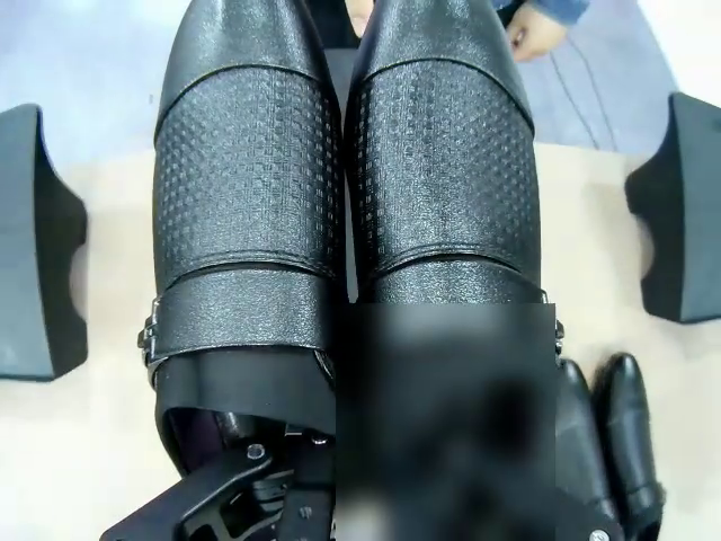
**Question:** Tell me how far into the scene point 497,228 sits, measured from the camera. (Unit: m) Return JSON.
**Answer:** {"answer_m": 0.119}

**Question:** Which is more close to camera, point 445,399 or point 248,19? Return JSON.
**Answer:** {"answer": "point 445,399"}

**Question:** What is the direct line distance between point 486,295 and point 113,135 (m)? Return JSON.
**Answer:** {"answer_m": 1.572}

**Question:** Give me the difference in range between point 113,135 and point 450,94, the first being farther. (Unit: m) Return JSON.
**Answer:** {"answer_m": 1.130}

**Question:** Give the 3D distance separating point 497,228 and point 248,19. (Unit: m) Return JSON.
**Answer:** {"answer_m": 0.117}

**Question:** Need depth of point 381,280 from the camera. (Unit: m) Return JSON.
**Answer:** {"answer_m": 0.119}

